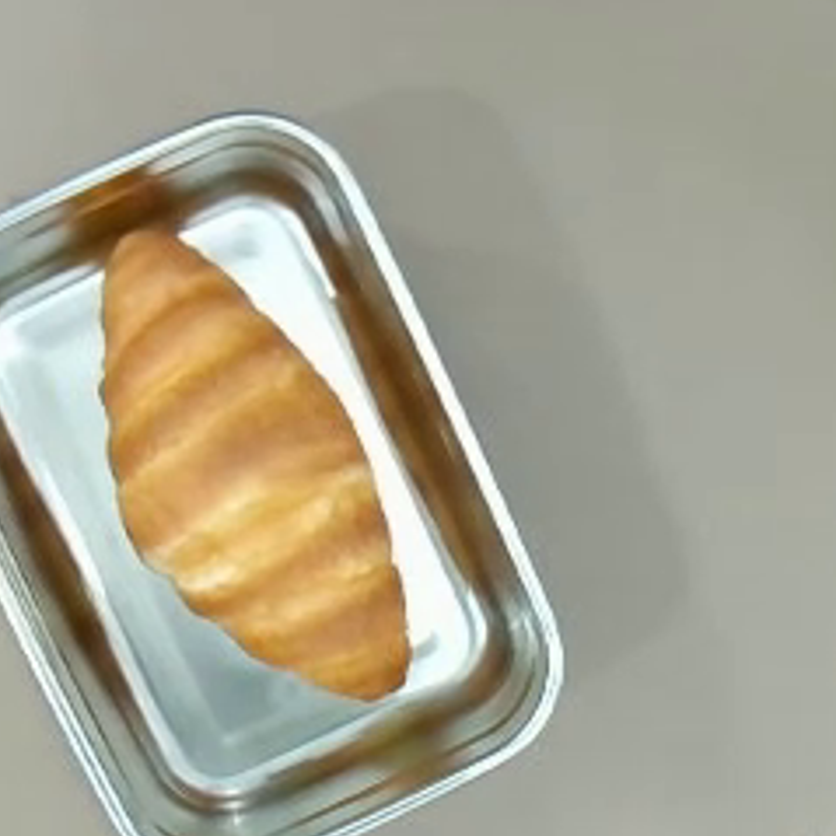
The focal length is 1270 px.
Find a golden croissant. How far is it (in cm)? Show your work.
Position in the image: (239, 466)
Endpoints: (183, 245), (292, 668)
Size in the image = √((292 - 183)² + (668 - 245)²) = 437 px
True size ≈ 12.1 cm
Depth = focal length × true size / size in the image = 1270 × 12.1 / 437 = 35.2 cm
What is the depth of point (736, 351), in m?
0.384
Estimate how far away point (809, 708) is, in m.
0.397
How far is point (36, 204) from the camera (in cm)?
34.6
